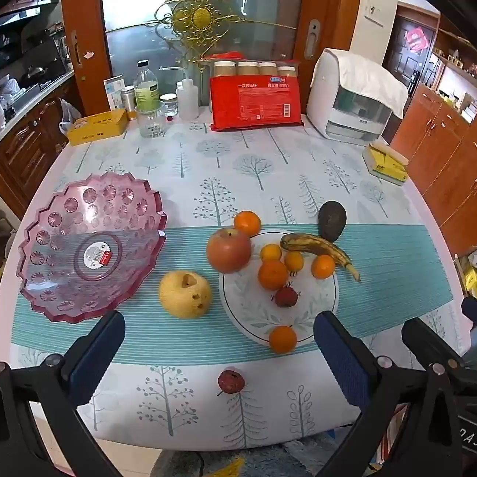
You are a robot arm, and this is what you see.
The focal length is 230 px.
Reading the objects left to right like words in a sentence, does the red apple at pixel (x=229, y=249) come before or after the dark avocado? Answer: before
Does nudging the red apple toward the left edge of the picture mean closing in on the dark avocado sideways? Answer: no
